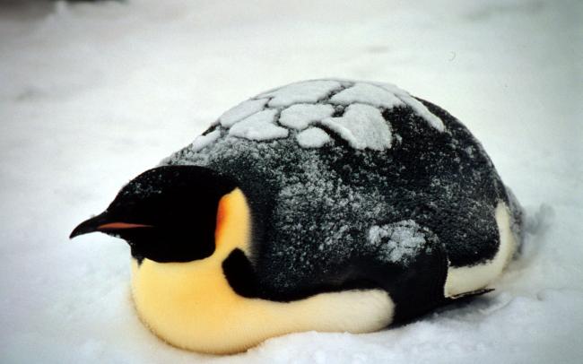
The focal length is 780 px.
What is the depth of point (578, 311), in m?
1.322
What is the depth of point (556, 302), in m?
1.348
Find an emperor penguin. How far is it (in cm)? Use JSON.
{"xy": [311, 219], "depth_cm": 130.3}
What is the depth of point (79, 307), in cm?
146.8
